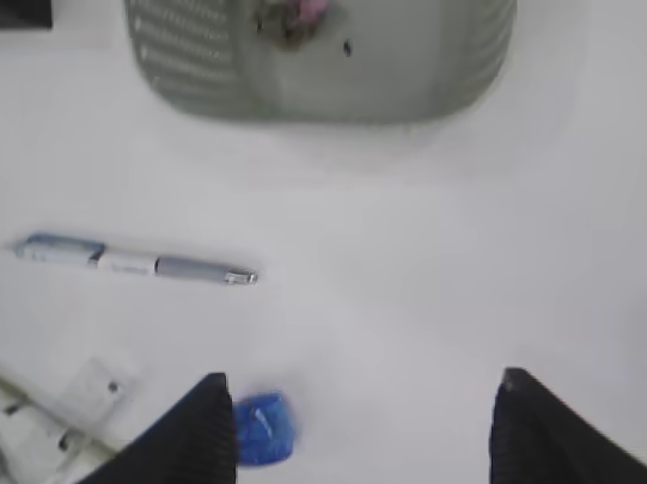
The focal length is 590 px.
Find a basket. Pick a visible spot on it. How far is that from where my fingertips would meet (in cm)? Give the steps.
Where the fingertips would meet: pixel (360, 387), depth ≈ 12.1 cm
Basket: pixel (328, 61), depth ≈ 31.7 cm
Forward = object depth - fingertip depth = 31.7 - 12.1 = 19.6 cm
Right of the fingertips ≈ -1.9 cm
Down from the fingertips ≈ -13.5 cm
Straight-line distance = √(forward² + right² + down²) = √(19.6² + (-1.9)² + (-13.5)²) = 23.9 cm
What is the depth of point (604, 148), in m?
0.30
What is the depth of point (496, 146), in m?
0.31
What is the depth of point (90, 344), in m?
0.35
